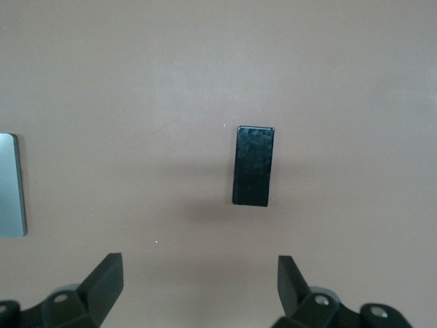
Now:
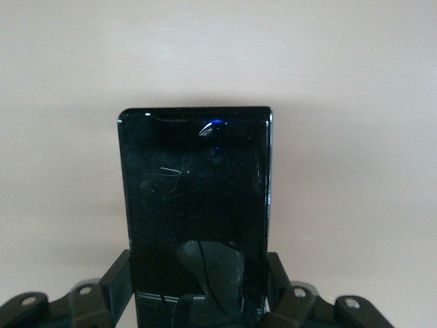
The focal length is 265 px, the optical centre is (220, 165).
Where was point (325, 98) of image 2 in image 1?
[252, 90]
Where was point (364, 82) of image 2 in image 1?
[269, 82]
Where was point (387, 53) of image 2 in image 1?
[277, 69]
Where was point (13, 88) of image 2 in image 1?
[112, 94]
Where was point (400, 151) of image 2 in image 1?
[292, 113]
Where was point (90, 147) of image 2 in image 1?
[145, 119]
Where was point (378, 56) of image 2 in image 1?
[273, 70]
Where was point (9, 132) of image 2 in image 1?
[108, 114]
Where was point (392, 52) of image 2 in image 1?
[279, 68]
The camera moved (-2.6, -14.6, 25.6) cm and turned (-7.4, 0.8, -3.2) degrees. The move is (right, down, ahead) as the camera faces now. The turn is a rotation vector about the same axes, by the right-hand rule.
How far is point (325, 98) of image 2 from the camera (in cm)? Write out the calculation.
Match in image 1: (252, 90)
Lens distortion: small
With the camera's turn undone = (252, 90) rotated by (7.4, -0.8, 3.2) degrees = (255, 54)
Parallax in x = 255 − 325 = -70 px
Pixels from centre = 255 − 220 = 35 px
Depth = (focal length × move right − pixels from centre × move ahead) / parallax = (265 × (-2.6) − 35 × 25.6) / (-70) = (-689 − 896) / (-70) = -1585 / (-70) = 22.6 cm
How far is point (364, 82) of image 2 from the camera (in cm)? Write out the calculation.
Match in image 1: (269, 82)
Lens distortion: small
With the camera's turn undone = (269, 82) rotated by (7.4, -0.8, 3.2) degrees = (273, 46)
Parallax in x = 273 − 364 = -91 px
Pixels from centre = 273 − 220 = 53 px
Depth = (focal length × move right − pixels from centre × move ahead) / parallax = (265 × (-2.6) − 53 × 25.6) / (-91) = (-689 − 1356.8) / (-91) = -2045.8 / (-91) = 22.5 cm
